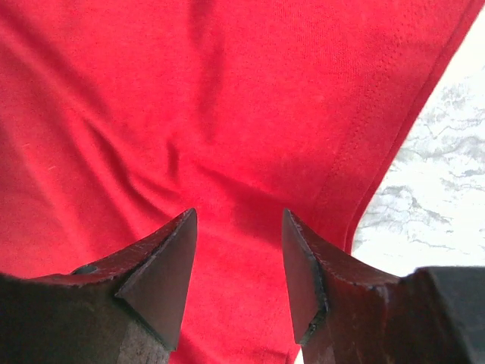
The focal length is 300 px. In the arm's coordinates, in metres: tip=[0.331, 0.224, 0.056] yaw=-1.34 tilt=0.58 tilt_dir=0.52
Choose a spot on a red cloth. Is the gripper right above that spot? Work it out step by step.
Red cloth: at (147, 110)
Where the gripper would land: (253, 187)
Error right in the image ≈ -0.067 m
Error up in the image ≈ 0.048 m
Image right, in the arm's axes = (cos(yaw), sin(yaw)) = (cos(-1.34), sin(-1.34)) = (0.229, -0.973)
Image up, in the arm's axes = (-sin(yaw), cos(yaw)) = (0.973, 0.229)
Move = error right * image right + error up * image up = -0.067 * (0.229, -0.973) + 0.048 * (0.973, 0.229) = (0.031, 0.076) m
New position = tip + move = (0.331, 0.224) + (0.031, 0.076) = (0.362, 0.300) m
Distance to move = sqrt(0.031^2 + 0.076^2) = 0.082 m
Lined up (within 0.02 m)? 0.082 >= 0.02, so no
